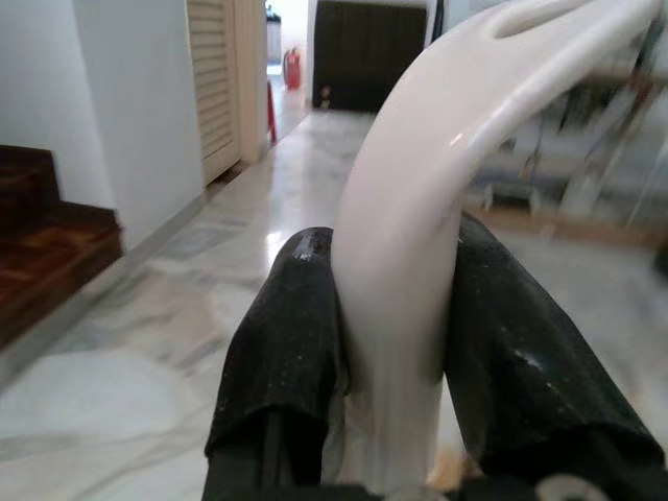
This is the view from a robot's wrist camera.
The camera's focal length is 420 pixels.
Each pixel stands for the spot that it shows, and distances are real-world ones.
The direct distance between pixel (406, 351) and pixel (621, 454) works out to 39mm.
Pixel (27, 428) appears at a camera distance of 888mm.
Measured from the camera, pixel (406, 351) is 69mm away.
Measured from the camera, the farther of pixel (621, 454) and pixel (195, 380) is pixel (195, 380).
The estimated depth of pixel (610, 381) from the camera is 80mm.
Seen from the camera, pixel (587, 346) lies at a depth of 68mm.
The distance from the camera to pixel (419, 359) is 70mm.
